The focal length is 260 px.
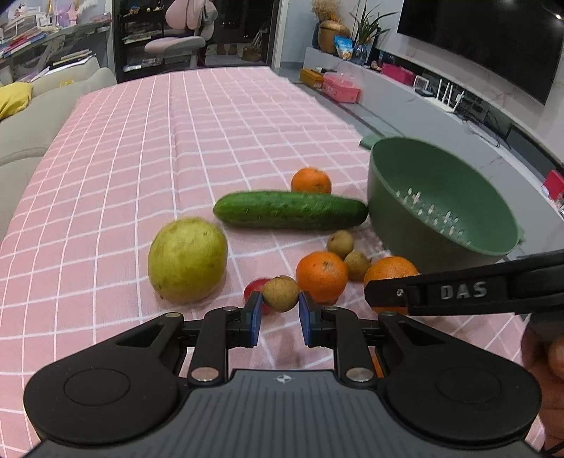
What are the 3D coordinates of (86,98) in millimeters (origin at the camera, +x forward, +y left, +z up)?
(560, 613, 427)

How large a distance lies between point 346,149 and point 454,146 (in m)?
1.24

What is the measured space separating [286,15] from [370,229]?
2870mm

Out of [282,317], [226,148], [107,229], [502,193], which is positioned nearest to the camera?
[282,317]

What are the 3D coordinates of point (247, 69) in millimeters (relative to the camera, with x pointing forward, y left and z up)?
(752, 120, 556)

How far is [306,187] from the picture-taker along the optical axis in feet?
0.93

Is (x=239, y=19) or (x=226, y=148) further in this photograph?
(x=239, y=19)

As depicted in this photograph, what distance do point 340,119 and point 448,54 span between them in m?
1.51

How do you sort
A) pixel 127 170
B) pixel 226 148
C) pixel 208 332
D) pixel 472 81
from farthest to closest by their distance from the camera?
1. pixel 472 81
2. pixel 226 148
3. pixel 127 170
4. pixel 208 332

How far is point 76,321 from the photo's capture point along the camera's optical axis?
17.1cm

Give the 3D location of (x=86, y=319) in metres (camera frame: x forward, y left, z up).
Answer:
(0.175, 0.173, -0.074)

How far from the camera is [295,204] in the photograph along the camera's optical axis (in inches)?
9.94

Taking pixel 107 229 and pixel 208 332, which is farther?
pixel 107 229

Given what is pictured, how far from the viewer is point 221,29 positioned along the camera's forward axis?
110.12 inches

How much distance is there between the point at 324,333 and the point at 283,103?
55.2 cm

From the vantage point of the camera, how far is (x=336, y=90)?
1738 millimetres

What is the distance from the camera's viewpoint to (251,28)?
2.93 meters

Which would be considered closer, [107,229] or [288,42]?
[107,229]

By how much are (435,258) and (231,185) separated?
24.1 cm

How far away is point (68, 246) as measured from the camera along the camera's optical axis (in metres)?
0.22

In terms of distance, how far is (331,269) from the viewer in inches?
8.03

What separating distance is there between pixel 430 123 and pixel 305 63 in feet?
5.43

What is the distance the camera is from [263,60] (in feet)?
8.66
